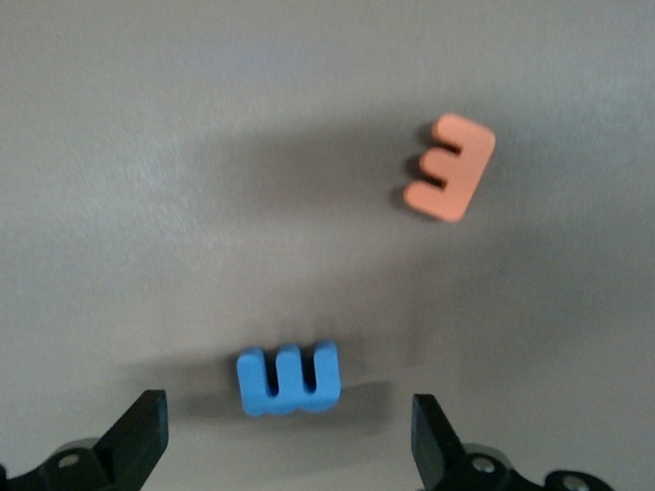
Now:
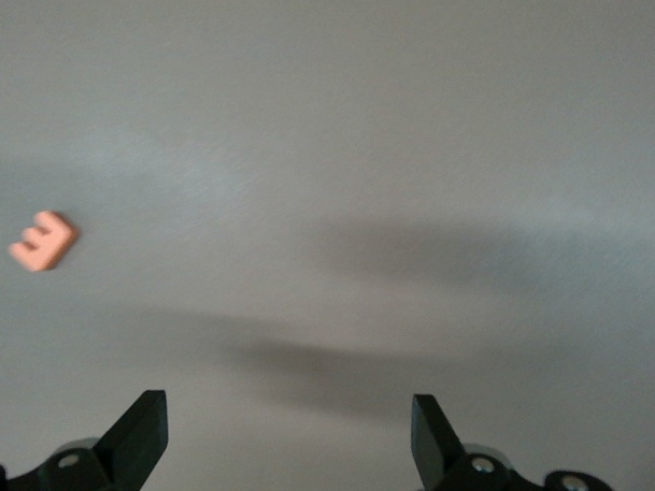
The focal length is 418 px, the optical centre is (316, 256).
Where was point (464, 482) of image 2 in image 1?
on the gripper
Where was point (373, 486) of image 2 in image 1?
out of view
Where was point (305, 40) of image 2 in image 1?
out of view
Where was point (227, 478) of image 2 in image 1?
out of view
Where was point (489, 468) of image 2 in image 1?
on the gripper
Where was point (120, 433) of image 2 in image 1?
on the gripper
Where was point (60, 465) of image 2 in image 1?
on the gripper
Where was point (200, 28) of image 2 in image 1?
out of view
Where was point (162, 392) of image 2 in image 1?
on the gripper
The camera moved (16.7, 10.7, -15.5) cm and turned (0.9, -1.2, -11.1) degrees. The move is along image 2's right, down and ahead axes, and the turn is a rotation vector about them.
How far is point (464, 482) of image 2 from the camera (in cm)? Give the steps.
In image 1: it moves with the camera, so can't triangulate
Estimated depth ~ 9.8 cm
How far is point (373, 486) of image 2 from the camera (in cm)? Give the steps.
In image 1: out of view, so can't triangulate
Estimated depth ~ 23.4 cm
